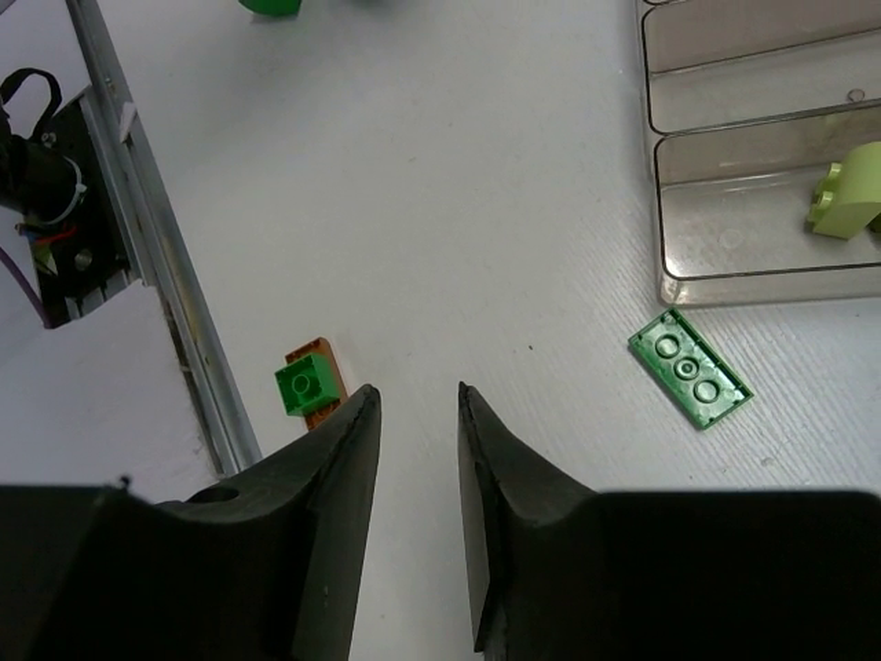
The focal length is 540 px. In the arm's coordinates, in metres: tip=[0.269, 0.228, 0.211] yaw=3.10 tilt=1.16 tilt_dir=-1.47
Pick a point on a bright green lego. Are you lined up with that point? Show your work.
Bright green lego: at (845, 207)
Going straight down, the gripper lands at: (530, 441)
Error right in the picture ≈ 0.169 m
Error up in the picture ≈ 0.109 m
Picture right, in the arm's axes = (cos(yaw), sin(yaw)) = (cos(3.10), sin(3.10)) = (-0.999, 0.042)
Picture up, in the arm's axes = (-sin(yaw), cos(yaw)) = (-0.042, -0.999)
Move = error right × picture right + error up × picture up = 0.169 × (-0.999, 0.042) + 0.109 × (-0.042, -0.999) = (-0.173, -0.102) m
Goal = tip + move = (0.269, 0.228) + (-0.173, -0.102) = (0.096, 0.126) m
Length of the move = √((-0.173)² + (-0.102)²) = 0.201 m
Lined up (within 0.02 m)? 0.201 ≥ 0.02, so no
